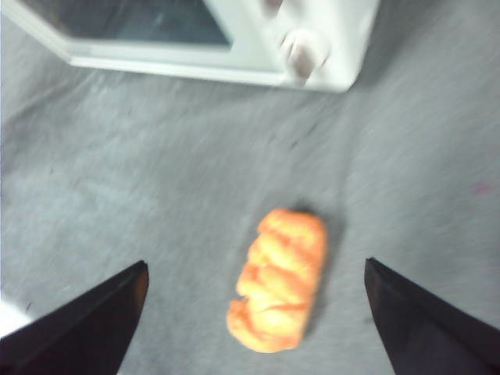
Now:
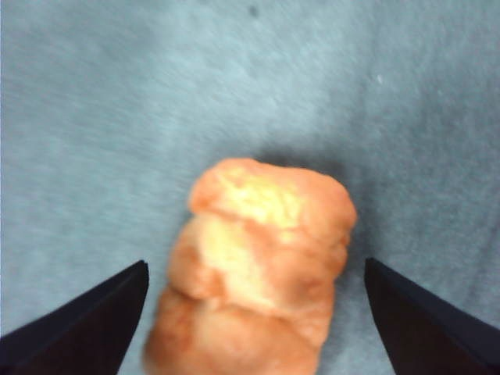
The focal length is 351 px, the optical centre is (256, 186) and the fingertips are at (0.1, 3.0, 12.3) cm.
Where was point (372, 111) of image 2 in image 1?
[347, 191]
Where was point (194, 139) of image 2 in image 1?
[264, 201]
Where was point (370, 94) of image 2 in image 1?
[347, 183]
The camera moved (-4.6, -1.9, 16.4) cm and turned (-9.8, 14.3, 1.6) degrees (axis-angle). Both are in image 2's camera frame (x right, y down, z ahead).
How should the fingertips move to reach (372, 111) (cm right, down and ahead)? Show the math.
Same point in image 1: (347, 191)
Lens distortion: small
Corrected for the turn = (347, 191) rotated by (9.8, -14.3, -1.6) degrees = (257, 130)
Disparity in x = 257 - 372 = -115 px
Pixels from centre = 257 - 256 = 1 px
Depth = (focal length × move right - pixels from centre × move ahead) / disparity = (351 × (-4.6) - 1 × 16.4) / (-115) = (-1614.6 - 16.4) / (-115) = -1631 / (-115) = 14.2 cm
Right of the camera = (x - centre x) × depth / focal length = (372 - 256) × 14.2 / 351 = 4.7 cm
Down from the camera = (y - centre y) × depth / focal length = (111 - 186) × 14.2 / 351 = -3.0 cm
From the fingertips = (right, down, depth) - fingertips = (4.7, -3.0, 14.2) - (0.1, 3.0, 12.3) = (4.6, -6.0, 1.9) cm
Would closing now pinch that exact spot? no
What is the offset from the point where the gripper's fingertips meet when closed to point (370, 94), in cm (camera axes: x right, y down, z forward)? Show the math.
Same point in image 1: (347, 183)
Lens distortion: small
Corrected for the turn = (347, 183) rotated by (9.8, -14.3, -1.6) degrees = (257, 122)
Disparity in x = 257 - 370 = -113 px
Pixels from centre = 257 - 256 = 1 px
Depth = (focal length × move right - pixels from centre × move ahead) / disparity = (351 × (-4.6) - 1 × 16.4) / (-113) = (-1614.6 - 16.4) / (-113) = -1631 / (-113) = 14.4 cm
Right of the camera = (x - centre x) × depth / focal length = (370 - 256) × 14.4 / 351 = 4.7 cm
Down from the camera = (y - centre y) × depth / focal length = (94 - 186) × 14.4 / 351 = -3.8 cm
From the fingertips = (right, down, depth) - fingertips = (4.7, -3.8, 14.4) - (0.1, 3.0, 12.3) = (4.6, -6.8, 2.1) cm
Would closing now pinch that exact spot? no
